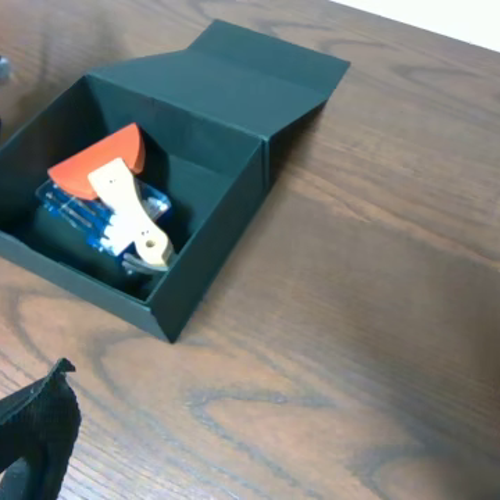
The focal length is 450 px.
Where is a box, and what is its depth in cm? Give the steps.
Pixel: (215, 97)
Edge pixels: (66, 91), (255, 210)
Apparent span = sqrt((255 - 66)**2 + (210 - 91)**2) = 223 px
Actual span ~ 21.5 cm
Depth = focal length * actual span / apparent span = 450 * 21.5 / 223 = 43.4 cm
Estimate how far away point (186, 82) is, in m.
0.472
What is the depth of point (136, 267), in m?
0.387
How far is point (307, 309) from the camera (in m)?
0.404
